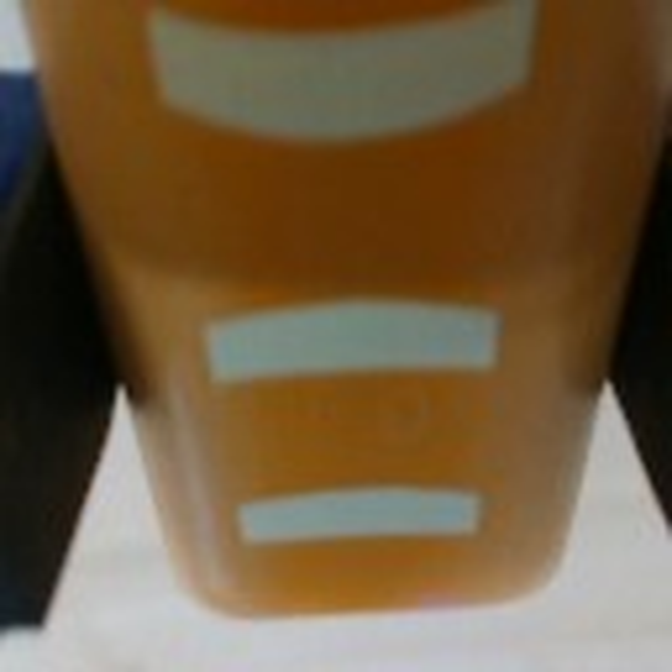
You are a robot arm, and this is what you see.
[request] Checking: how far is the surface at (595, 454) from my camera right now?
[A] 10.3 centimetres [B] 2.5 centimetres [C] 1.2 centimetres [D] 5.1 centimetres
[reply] [A]
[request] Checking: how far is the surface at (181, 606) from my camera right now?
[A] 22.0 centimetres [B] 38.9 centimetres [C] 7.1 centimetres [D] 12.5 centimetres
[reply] [D]
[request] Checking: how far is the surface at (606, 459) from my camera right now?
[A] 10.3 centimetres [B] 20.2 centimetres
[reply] [A]
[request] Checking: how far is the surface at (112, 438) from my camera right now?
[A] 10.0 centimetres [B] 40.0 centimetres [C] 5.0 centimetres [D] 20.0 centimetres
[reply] [A]
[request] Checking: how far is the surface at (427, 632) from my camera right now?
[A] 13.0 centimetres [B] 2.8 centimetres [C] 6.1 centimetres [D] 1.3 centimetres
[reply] [A]
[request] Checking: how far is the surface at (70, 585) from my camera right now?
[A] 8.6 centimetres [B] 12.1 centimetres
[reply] [B]
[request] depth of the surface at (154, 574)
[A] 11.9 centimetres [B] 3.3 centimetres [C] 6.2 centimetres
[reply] [A]
